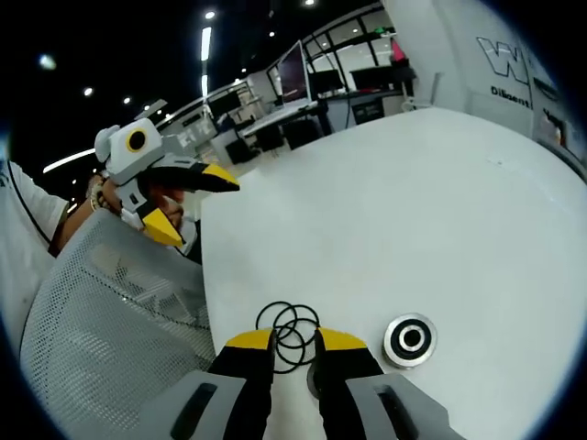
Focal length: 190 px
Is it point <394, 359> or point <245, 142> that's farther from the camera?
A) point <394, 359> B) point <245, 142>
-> B
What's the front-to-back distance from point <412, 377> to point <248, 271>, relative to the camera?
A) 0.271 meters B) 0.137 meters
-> B
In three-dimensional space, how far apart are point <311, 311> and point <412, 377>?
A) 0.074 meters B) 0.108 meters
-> B
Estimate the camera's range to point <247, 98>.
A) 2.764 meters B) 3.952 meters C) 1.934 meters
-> B
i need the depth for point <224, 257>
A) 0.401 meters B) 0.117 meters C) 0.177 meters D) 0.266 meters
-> D
